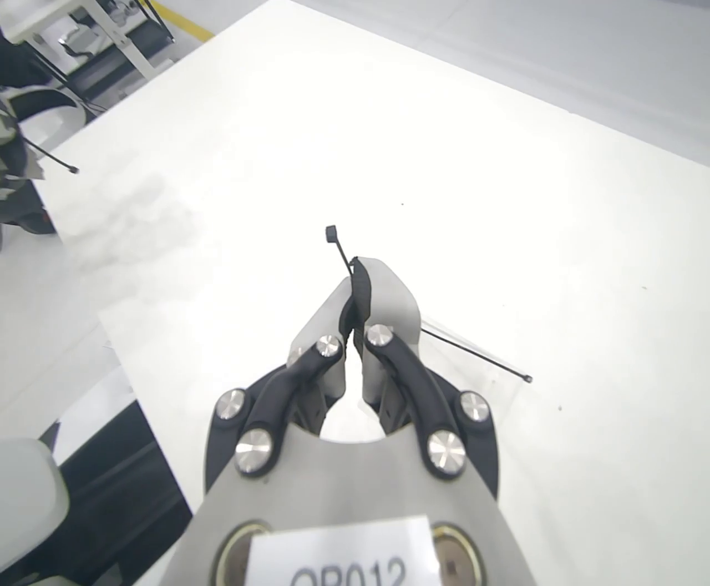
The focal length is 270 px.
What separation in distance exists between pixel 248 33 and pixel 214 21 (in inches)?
71.81

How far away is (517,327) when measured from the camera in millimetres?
233

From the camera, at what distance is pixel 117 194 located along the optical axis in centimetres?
37.3

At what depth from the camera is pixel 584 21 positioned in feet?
3.751

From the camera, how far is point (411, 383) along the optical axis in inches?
2.82

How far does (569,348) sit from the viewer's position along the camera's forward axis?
0.220 m

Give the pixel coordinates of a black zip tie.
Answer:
(331, 235)

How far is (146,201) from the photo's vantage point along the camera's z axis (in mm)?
359

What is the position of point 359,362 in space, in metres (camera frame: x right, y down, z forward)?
(0.002, 0.079, 0.244)

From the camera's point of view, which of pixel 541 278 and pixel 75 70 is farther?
pixel 75 70

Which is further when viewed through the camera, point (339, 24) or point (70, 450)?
point (70, 450)

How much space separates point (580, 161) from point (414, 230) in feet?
0.626

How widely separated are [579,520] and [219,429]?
0.890 feet

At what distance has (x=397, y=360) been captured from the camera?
0.077 m

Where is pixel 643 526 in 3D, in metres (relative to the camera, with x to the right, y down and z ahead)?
(0.206, 0.179, 0.177)

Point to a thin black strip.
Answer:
(54, 159)

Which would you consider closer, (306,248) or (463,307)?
(463,307)

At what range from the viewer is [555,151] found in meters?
0.279

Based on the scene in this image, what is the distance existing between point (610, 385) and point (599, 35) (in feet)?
5.621
